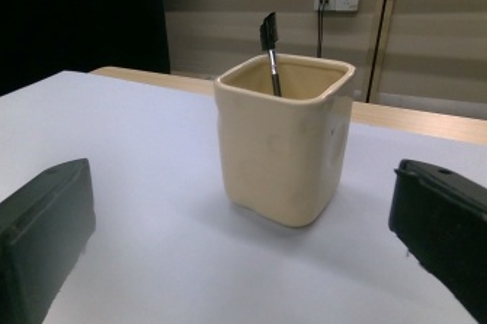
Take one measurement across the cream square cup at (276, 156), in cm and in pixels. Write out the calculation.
Real size ≈ 13.0 cm
Edges: (270, 218), (286, 56)
Size in the image = √((286 - 270)² + (218 - 56)²) = 163 px
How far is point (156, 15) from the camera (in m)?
1.317
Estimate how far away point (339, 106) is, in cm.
20.7
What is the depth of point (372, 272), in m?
0.205
